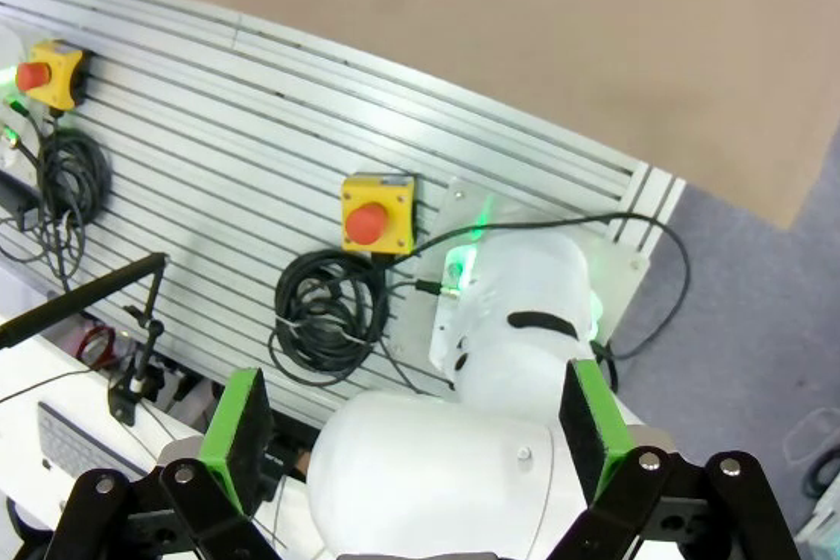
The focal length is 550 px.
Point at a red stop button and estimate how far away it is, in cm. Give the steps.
Pixel: (365, 224)
Edges: (366, 204), (366, 244)
Apparent size = 244 - 204 = 40 px
Actual size ≈ 3.9 cm
Distance = focal length * actual size / apparent size = 550 * 3.9 / 40 = 53.6 cm
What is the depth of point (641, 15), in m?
0.39
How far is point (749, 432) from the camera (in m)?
1.43
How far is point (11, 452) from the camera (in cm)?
84.3
